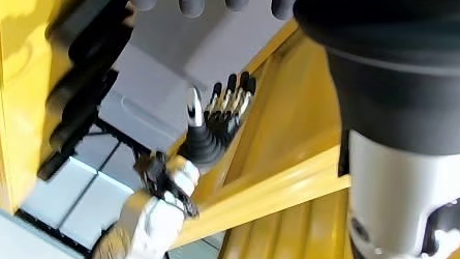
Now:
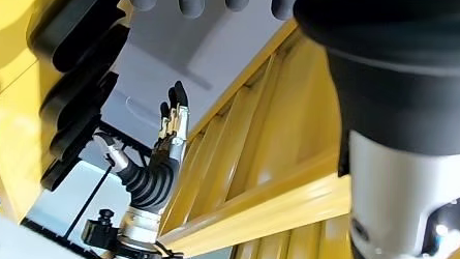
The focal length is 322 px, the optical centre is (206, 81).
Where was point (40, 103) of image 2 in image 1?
[47, 93]
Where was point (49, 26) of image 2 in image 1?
[67, 19]
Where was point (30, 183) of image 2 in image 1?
[27, 173]
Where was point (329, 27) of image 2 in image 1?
on the gripper
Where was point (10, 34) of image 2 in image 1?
[32, 24]
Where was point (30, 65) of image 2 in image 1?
[44, 55]
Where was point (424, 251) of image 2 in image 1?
on the gripper
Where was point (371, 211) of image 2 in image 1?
on the gripper
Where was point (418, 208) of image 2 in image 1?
on the gripper
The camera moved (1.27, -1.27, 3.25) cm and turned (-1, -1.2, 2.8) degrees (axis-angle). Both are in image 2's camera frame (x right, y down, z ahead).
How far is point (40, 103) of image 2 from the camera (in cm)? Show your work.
Match in image 1: (47, 93)
Lens distortion: small
Corrected for the turn = (47, 93) rotated by (1, 1.2, -2.8) degrees = (56, 95)
Shift in x = 56 - 40 = 16 px
Pixels from centre = 56 - 206 = -150 px
Depth = (focal length · move right - pixels from centre · move ahead) / shift = (322 · 1.27 - (-150) · 3.25) / 16 = (408.94 - (-487.5)) / 16 = 896.44 / 16 = 56.0 cm
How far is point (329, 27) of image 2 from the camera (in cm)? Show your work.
Match in image 1: it moves with the camera, so can't triangulate
Depth by eye ≈ 6.1 cm
